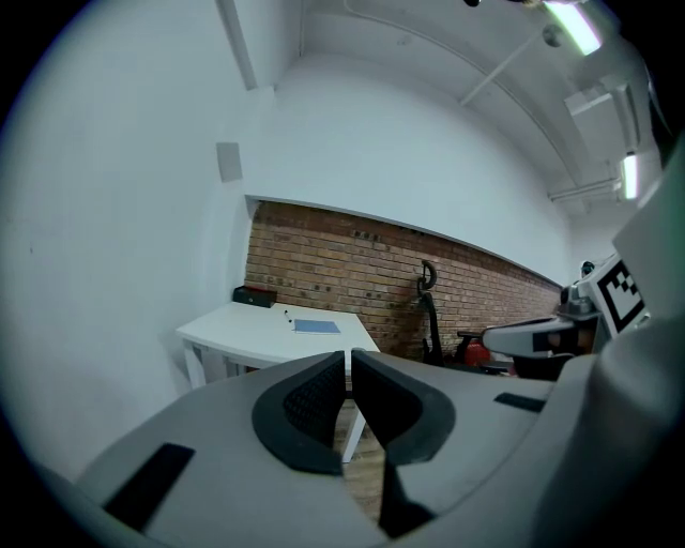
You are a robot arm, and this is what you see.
Estimate how far from the lens the desk seen at (256, 326) is.
Around 0.643 m.
the spot at pixel (240, 321) vs the spot at pixel (407, 209), which is further away
The spot at pixel (407, 209).
the spot at pixel (481, 211) further than 0.8 m from cam
Yes.
distance from camera to the spot at pixel (322, 197)?
Around 0.912 m.
i need the depth for the spot at pixel (280, 211)
Around 1.027 m.
At what distance from the camera does the spot at pixel (400, 200) appear?
Around 0.986 m.
